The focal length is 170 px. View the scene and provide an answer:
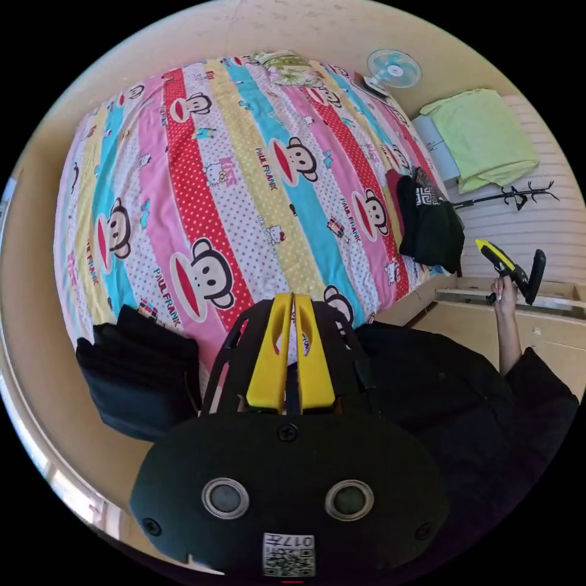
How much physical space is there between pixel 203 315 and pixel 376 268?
54.1cm

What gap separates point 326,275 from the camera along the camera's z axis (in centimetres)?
49.0

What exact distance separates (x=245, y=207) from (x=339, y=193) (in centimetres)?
29.9

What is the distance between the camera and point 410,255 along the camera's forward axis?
1.724 ft

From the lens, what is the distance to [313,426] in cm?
4.8

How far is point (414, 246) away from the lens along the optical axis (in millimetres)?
510

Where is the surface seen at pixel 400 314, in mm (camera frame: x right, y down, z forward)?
(940, 131, 1382)

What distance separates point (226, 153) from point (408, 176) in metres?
0.587

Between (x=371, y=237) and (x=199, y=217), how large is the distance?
0.524m

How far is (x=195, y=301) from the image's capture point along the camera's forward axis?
39.1 cm

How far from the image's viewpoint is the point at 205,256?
1.260 feet

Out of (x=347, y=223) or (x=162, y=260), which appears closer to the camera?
(x=162, y=260)

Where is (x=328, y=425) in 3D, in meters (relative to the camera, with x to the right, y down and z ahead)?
(0.011, 0.042, 0.048)

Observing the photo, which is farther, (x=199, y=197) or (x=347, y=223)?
(x=347, y=223)

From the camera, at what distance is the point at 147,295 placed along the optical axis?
34.1 centimetres

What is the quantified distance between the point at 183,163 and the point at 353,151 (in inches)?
22.47

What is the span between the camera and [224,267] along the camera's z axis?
15.83 inches

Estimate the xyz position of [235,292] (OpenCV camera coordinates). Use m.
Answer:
(-0.150, -0.017, 0.417)

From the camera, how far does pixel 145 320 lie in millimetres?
327

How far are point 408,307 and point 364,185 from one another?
4.216 ft

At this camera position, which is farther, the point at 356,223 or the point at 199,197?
the point at 356,223
